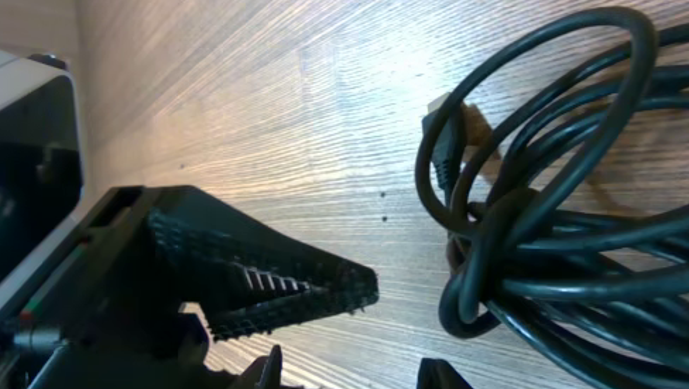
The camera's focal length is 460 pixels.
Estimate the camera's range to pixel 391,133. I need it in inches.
The distance between the camera and pixel 391,133 comes out to 10.3 in.
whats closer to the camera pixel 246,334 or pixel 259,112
Of pixel 259,112 and pixel 246,334, the one nearer the lens is pixel 246,334.
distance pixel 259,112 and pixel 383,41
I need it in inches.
distance from pixel 259,112 to pixel 383,41 is roughly 5.6 in
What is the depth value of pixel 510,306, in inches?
The distance between the camera and pixel 510,306 comes out to 4.9 in.
